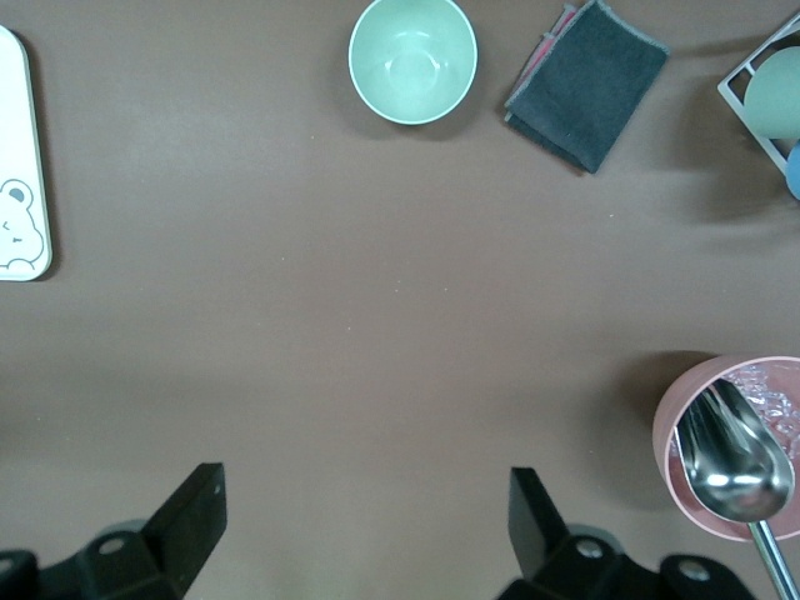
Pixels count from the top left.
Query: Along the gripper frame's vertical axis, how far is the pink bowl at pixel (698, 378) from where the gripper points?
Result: 5.4 centimeters down
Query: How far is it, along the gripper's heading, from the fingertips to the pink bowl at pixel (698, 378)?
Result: Roughly 31.4 centimeters
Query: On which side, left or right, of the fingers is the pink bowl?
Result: Right
